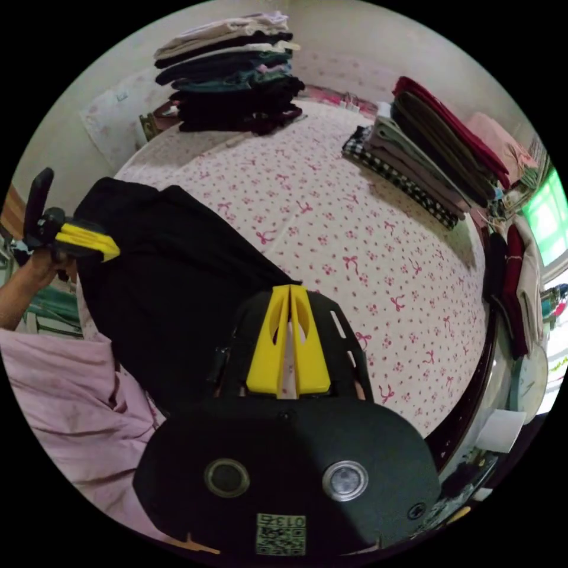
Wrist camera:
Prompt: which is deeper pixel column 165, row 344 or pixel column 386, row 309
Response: pixel column 386, row 309

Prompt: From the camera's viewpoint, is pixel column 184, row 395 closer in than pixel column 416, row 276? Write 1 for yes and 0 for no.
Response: 1

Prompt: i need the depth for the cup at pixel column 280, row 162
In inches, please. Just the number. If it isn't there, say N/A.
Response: N/A

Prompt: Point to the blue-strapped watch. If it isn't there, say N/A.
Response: N/A

